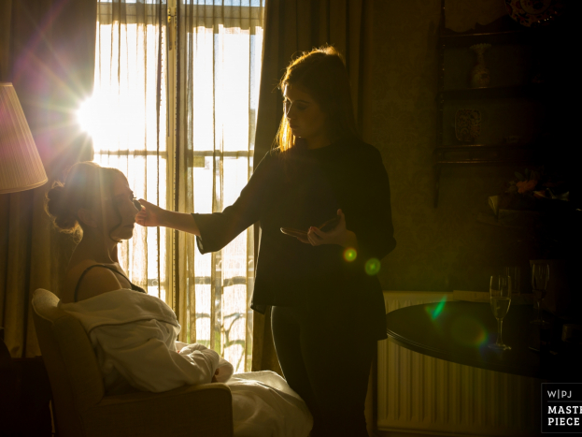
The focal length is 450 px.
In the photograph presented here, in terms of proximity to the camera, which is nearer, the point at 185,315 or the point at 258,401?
the point at 258,401

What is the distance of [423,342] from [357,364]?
197mm

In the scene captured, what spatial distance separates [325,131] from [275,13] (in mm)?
1158

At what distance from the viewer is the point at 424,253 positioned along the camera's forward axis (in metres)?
2.49

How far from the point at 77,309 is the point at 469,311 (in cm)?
134

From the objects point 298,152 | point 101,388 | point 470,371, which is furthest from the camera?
point 470,371

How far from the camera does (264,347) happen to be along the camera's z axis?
2354 millimetres

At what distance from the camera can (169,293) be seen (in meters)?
2.47

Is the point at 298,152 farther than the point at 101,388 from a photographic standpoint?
Yes

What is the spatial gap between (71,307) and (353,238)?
804mm

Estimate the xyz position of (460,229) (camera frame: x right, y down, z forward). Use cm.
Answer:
(93, 6, 248)

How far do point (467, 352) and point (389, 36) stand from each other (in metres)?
1.86

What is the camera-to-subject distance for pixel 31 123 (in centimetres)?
231

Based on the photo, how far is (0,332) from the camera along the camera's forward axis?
148 cm

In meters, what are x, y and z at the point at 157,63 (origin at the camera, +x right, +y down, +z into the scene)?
(-0.72, -0.84, 2.40)

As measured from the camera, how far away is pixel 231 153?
95.5 inches

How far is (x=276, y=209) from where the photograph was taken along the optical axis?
148cm

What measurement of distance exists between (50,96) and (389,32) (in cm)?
184

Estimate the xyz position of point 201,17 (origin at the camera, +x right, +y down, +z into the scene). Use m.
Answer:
(-0.48, -1.08, 2.40)

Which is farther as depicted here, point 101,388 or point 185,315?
point 185,315

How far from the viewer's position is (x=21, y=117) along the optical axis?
1.68 metres

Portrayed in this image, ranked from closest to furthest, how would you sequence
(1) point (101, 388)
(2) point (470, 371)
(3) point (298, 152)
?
(1) point (101, 388)
(3) point (298, 152)
(2) point (470, 371)

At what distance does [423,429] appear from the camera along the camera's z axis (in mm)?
2275
